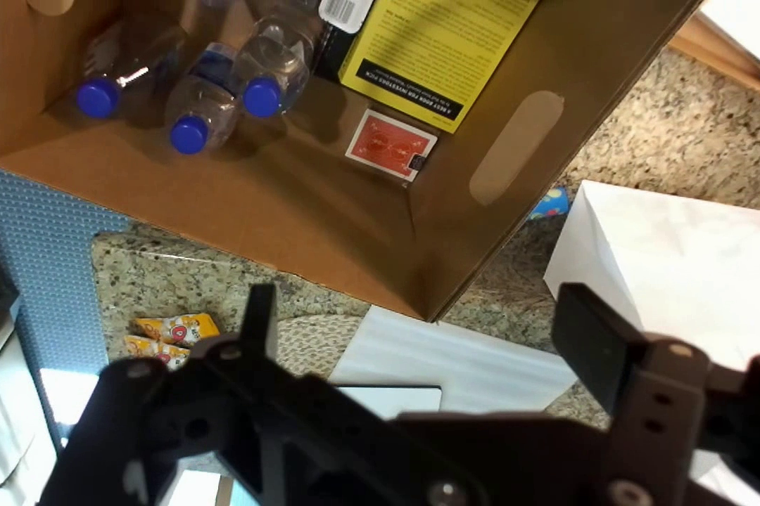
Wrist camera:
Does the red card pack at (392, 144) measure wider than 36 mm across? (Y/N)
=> Y
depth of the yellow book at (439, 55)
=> Roughly 52.3 cm.
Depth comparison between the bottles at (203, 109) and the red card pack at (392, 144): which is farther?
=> The red card pack, by depth.
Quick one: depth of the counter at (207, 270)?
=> About 62.3 cm from the camera.
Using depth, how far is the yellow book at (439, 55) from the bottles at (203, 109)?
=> Looks like 24.3 cm.
